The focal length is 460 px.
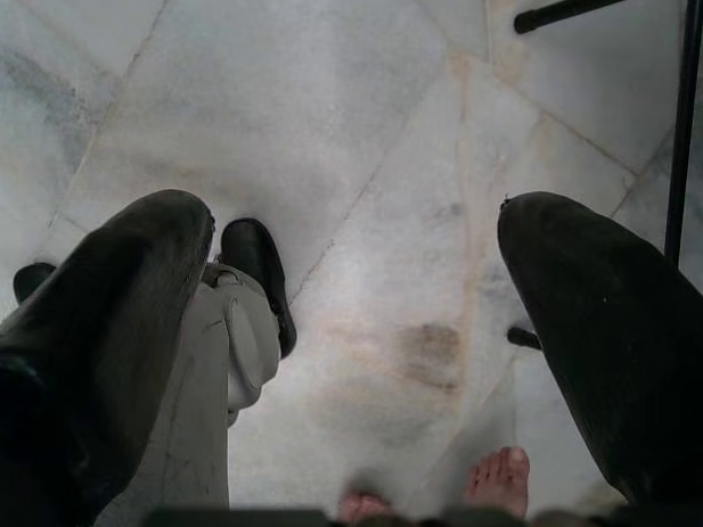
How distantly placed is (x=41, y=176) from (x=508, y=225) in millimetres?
620

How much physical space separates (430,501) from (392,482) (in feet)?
0.227

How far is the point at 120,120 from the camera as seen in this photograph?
0.550 m

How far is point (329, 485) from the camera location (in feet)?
2.249

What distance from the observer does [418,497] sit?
704 millimetres

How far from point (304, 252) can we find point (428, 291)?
179 mm

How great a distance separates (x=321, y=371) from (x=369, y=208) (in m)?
0.236

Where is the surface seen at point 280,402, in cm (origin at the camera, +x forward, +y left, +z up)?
(65.3, 10.0, -19.5)

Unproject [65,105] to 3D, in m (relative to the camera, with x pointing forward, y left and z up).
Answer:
(0.540, 0.338, 0.187)

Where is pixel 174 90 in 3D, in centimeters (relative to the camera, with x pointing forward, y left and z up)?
(55.0, 21.2, 20.8)

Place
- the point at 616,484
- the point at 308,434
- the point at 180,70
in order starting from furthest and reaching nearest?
1. the point at 308,434
2. the point at 180,70
3. the point at 616,484

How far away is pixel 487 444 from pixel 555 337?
68.9 cm

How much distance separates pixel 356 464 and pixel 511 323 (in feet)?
1.003

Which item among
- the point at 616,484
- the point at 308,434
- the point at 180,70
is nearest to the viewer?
the point at 616,484

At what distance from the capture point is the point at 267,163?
581 mm

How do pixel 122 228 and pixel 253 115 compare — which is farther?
pixel 253 115

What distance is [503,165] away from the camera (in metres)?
0.618

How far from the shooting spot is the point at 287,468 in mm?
673

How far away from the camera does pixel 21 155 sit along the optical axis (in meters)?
0.545

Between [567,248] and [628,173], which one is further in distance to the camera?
[628,173]

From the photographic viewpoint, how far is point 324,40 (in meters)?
0.560

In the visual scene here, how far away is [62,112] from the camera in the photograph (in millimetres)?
541

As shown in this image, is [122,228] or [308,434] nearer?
[122,228]
